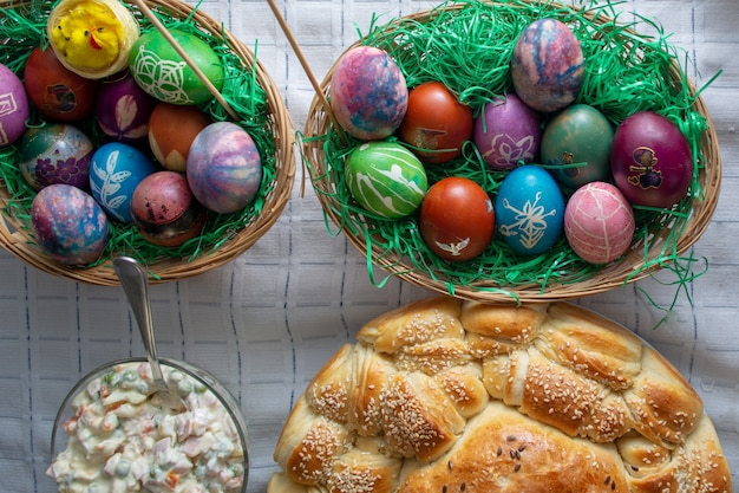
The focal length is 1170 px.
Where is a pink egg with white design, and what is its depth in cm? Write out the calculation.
Pixel: (599, 222)
Edge pixels: (594, 182), (603, 263)
Size in the image = √((603 − 594)² + (263 − 182)²) = 81 px
True size ≈ 4.9 cm
Depth = focal length × true size ÷ size in the image = 1170 × 4.9 ÷ 81 = 70.8 cm
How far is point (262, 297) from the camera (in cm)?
82.2
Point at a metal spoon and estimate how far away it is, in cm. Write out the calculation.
Pixel: (141, 310)
Edge pixels: (125, 257), (163, 390)
Size in the image = √((163 − 125)² + (390 − 257)²) = 138 px
True size ≈ 8.7 cm
Depth = focal length × true size ÷ size in the image = 1170 × 8.7 ÷ 138 = 73.8 cm
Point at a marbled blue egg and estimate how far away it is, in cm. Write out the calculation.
Pixel: (529, 211)
Edge pixels: (527, 166), (531, 254)
Size in the image = √((531 − 527)² + (254 − 166)²) = 88 px
True size ≈ 5.4 cm
Depth = focal length × true size ÷ size in the image = 1170 × 5.4 ÷ 88 = 71.8 cm
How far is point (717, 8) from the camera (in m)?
0.799
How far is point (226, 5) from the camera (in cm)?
81.9
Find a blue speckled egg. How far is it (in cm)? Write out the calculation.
Pixel: (368, 93)
Edge pixels: (360, 46), (377, 140)
Size in the image = √((377 − 360)² + (140 − 46)²) = 96 px
True size ≈ 5.7 cm
Depth = focal length × true size ÷ size in the image = 1170 × 5.7 ÷ 96 = 69.5 cm
